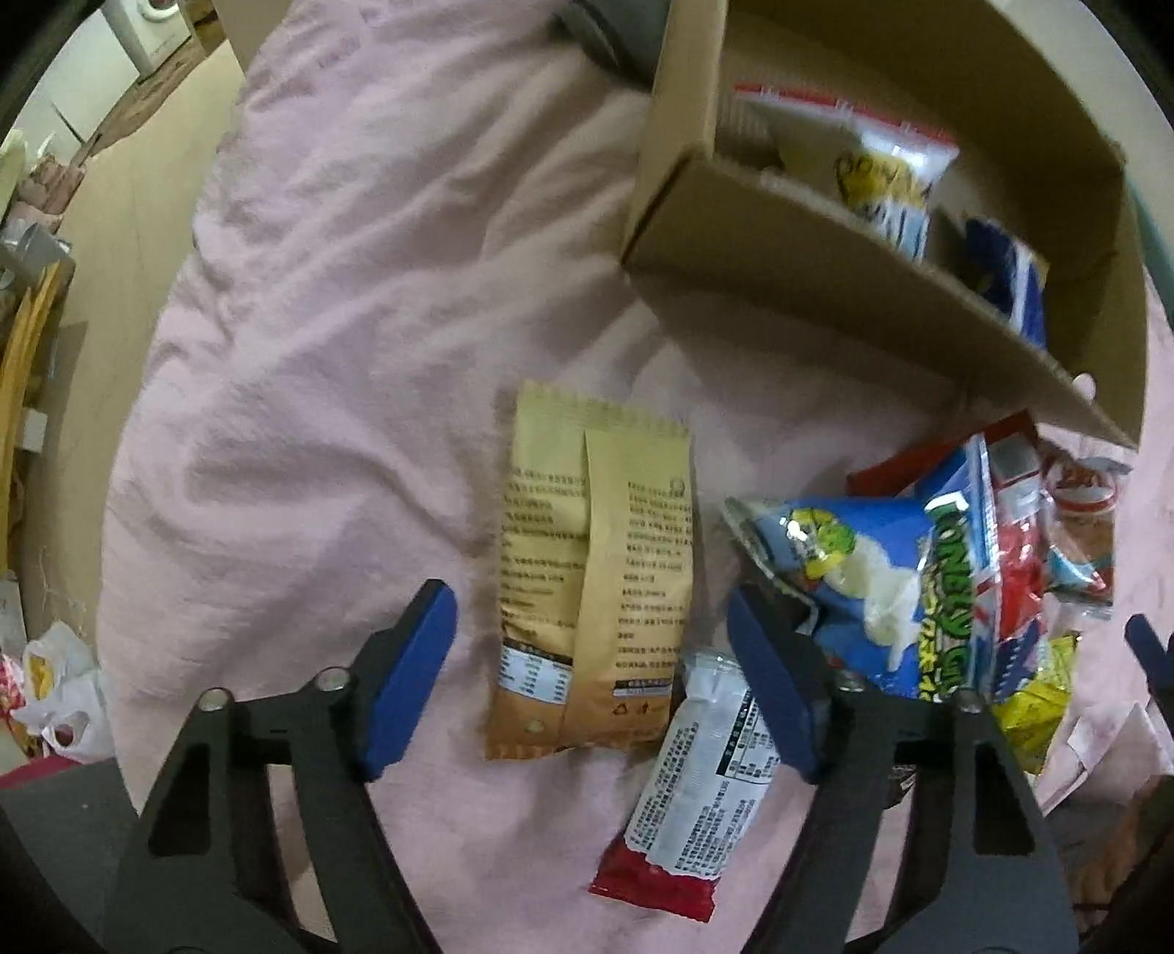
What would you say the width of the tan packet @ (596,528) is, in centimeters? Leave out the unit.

5.3

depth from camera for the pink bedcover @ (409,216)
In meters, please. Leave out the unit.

0.137

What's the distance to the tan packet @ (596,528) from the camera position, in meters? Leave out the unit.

0.116

